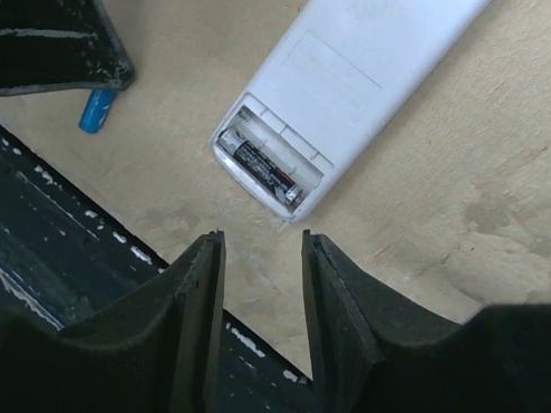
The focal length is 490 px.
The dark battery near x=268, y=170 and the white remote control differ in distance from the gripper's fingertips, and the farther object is the white remote control.
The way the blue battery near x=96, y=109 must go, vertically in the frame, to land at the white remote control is up.
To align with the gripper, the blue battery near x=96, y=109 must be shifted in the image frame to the right.
